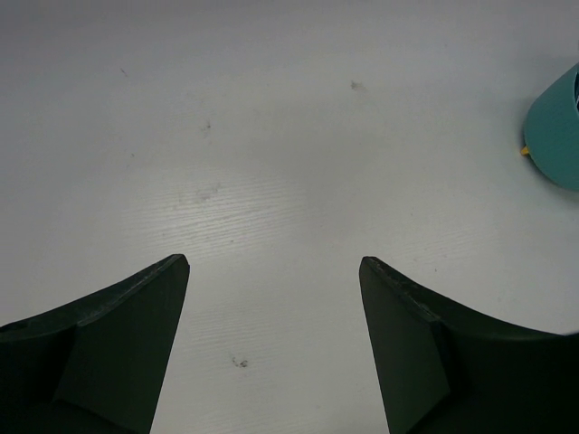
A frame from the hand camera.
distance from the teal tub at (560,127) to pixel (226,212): 0.37m
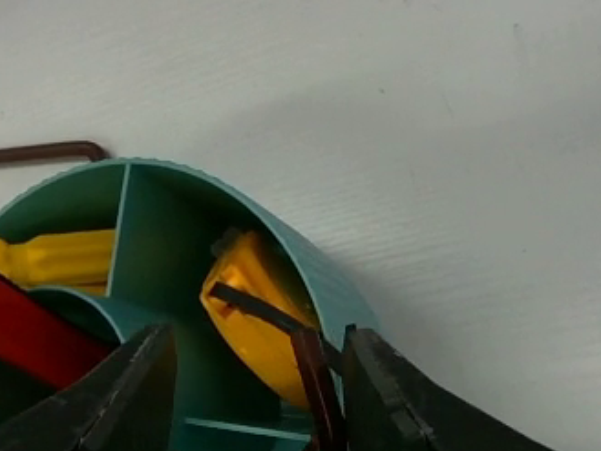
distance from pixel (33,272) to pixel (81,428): 0.15m
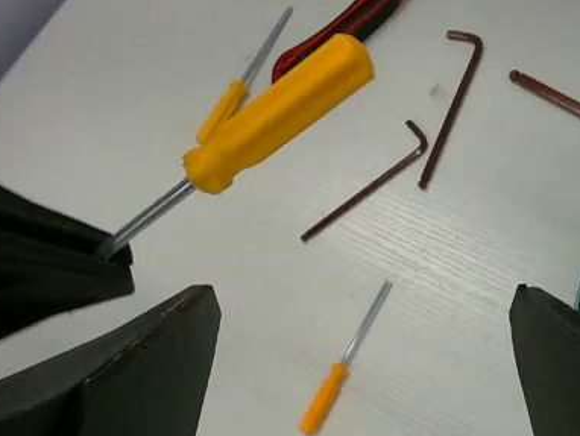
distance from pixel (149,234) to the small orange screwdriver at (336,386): 0.22m
